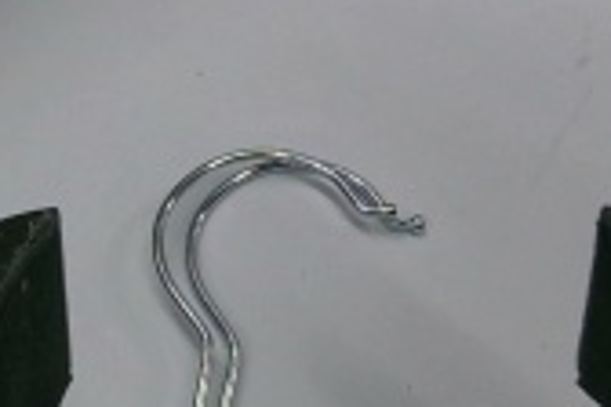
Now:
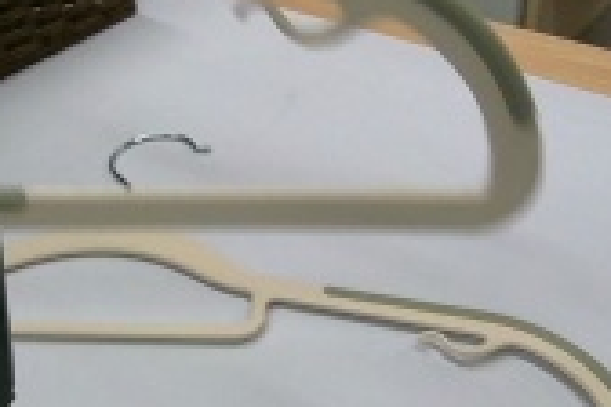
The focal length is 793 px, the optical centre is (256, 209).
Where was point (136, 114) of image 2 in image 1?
[233, 80]
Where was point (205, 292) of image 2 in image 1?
out of view
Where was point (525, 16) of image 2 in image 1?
out of view
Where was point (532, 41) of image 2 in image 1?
out of view
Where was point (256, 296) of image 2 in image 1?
out of view
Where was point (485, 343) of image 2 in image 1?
out of view
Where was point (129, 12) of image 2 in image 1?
out of view
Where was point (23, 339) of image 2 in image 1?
out of view
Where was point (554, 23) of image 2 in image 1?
out of view
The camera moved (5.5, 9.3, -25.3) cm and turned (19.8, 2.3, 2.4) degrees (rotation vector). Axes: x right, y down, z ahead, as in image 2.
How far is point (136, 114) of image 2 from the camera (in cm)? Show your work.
Match in image 1: (233, 80)
Lens distortion: small
With the camera's turn undone = (233, 80) rotated by (-19.8, -2.3, -2.4) degrees = (201, 359)
Shift in y = 359 - 114 = 245 px
Pixels from centre = 359 - 209 = 150 px
Depth = (focal length · move down - pixels from centre · move ahead) / shift = (793 · 9.3 - 150 · (-25.3)) / 245 = (7374.9 - (-3795)) / 245 = 11169.9 / 245 = 45.6 cm
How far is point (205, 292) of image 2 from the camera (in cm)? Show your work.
Match in image 1: out of view, so can't triangulate
Estimated depth ≈ 33.3 cm
